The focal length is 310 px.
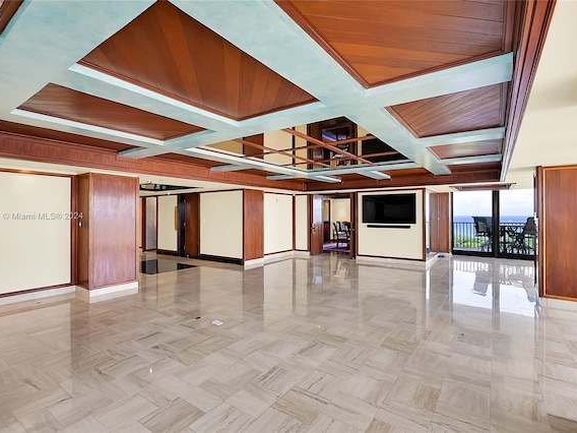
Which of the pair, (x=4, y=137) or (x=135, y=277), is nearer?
(x=4, y=137)

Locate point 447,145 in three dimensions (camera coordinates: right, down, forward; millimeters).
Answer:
(2383, -1061, 4762)

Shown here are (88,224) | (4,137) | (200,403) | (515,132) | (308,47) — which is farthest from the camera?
(88,224)

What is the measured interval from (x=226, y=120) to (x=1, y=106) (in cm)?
206

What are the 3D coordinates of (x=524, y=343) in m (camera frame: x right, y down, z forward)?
(2.74, 1.47, 3.71)

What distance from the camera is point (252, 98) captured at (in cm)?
291

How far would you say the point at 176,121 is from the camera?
3517mm

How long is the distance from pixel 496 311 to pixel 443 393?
9.61ft

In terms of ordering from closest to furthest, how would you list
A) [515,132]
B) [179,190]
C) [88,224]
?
[515,132] < [88,224] < [179,190]

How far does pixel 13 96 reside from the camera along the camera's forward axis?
2.56 m

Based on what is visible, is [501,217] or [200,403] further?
[501,217]

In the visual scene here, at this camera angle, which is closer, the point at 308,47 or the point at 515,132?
the point at 308,47

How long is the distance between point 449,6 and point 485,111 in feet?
6.78

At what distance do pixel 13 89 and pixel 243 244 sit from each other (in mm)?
6739

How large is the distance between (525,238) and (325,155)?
25.5ft

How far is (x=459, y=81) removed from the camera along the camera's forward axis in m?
2.40

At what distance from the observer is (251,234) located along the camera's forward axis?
29.8 feet

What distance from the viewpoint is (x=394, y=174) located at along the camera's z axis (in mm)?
8175

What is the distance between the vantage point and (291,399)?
2.52m

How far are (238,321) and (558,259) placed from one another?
16.9 feet

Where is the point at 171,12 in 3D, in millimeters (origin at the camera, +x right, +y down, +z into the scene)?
(-683, -1183, 1787)

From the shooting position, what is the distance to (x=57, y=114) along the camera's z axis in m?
3.27

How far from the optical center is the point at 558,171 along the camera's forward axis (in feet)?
16.9
